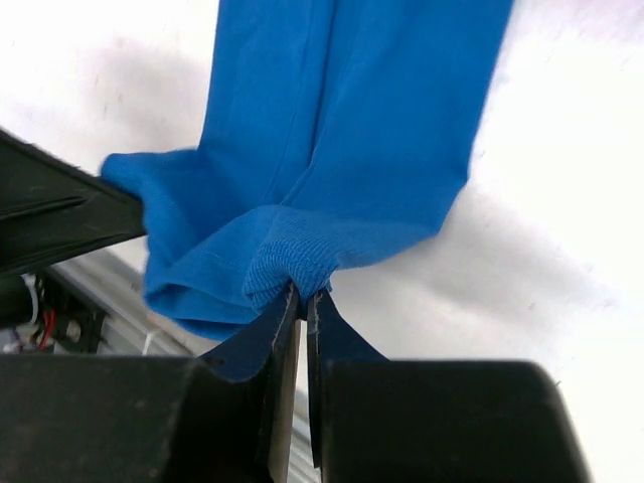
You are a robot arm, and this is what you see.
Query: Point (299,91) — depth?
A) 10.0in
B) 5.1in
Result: A) 10.0in
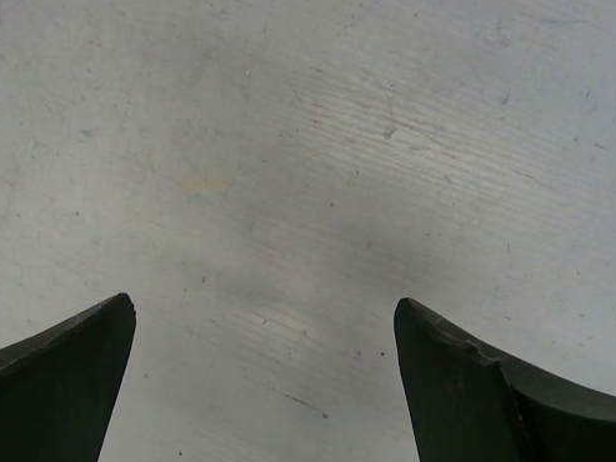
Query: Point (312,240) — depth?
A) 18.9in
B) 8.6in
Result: B) 8.6in
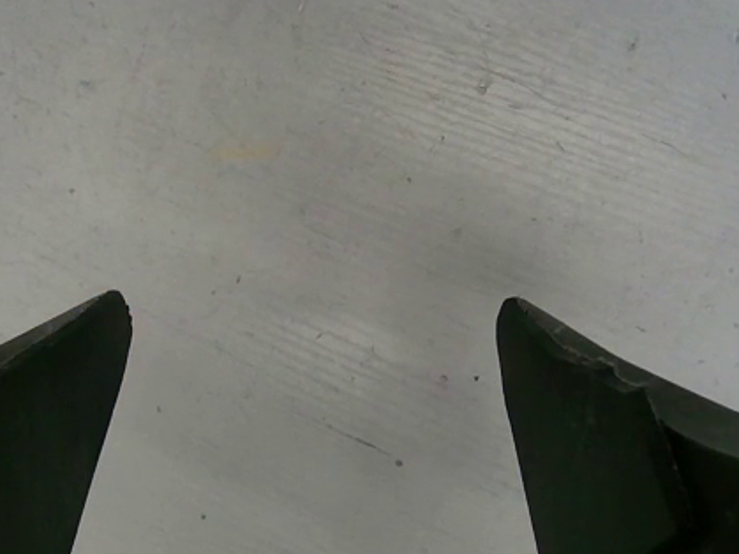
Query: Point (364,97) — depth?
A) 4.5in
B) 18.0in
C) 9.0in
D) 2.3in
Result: C) 9.0in
